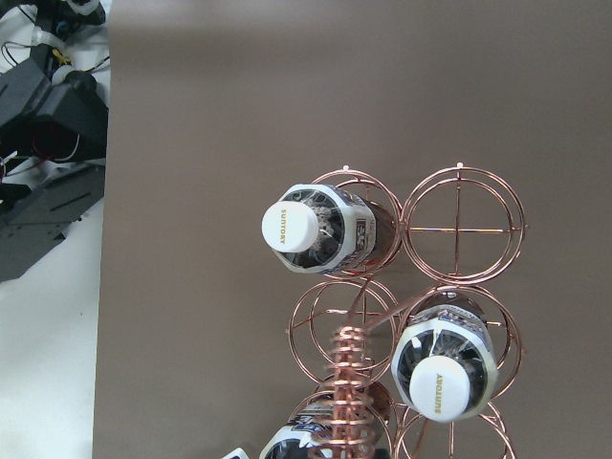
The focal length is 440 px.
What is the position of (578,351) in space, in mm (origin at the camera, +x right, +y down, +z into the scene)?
(295, 130, 482)

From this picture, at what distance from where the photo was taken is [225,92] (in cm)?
52.1

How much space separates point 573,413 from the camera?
0.487m

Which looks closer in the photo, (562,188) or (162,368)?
(562,188)

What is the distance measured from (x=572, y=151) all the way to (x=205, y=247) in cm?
42.3

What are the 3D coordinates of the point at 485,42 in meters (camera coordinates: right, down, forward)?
(0.193, -0.205, 0.479)

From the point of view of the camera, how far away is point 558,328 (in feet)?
1.589

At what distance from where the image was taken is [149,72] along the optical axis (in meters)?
0.534

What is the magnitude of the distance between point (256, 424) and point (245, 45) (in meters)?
0.448

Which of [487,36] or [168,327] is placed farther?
[168,327]

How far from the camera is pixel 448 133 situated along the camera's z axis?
1.606 feet

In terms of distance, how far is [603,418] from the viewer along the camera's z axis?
0.482 meters

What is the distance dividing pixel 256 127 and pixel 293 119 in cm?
4.4

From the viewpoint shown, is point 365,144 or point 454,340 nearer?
point 454,340

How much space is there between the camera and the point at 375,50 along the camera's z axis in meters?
0.495

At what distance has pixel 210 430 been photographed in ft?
1.781

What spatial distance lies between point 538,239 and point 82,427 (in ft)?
2.246

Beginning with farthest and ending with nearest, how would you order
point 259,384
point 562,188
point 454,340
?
point 259,384 → point 562,188 → point 454,340

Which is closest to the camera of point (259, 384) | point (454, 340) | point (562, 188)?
point (454, 340)

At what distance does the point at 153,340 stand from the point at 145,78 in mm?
320

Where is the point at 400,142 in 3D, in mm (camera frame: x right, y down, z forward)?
(105, -100, 497)

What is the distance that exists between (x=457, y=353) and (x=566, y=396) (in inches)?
13.67

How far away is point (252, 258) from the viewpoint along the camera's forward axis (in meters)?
0.525
